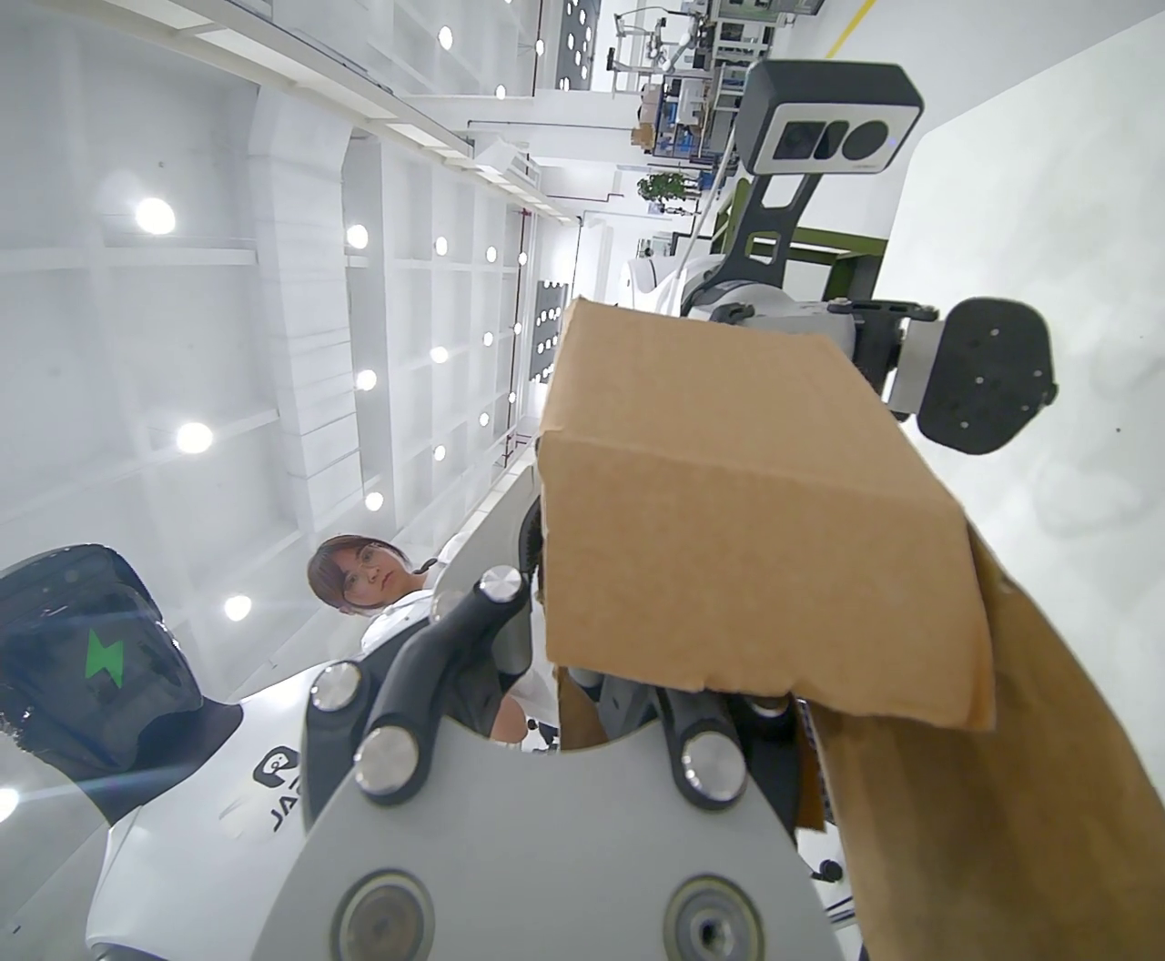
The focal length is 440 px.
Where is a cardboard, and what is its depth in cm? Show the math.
Position in the image: (746, 525)
Edge pixels: (542, 482), (968, 543)
Size in the image = sqrt((968 - 542)^2 + (543 - 482)^2) = 430 px
Physical size: about 6.9 cm
Distance = focal length * physical size / size in the image = 440 * 6.9 / 430 = 7.1 cm
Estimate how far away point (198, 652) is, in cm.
361.0
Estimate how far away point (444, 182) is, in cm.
521.2
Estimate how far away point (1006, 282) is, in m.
0.312
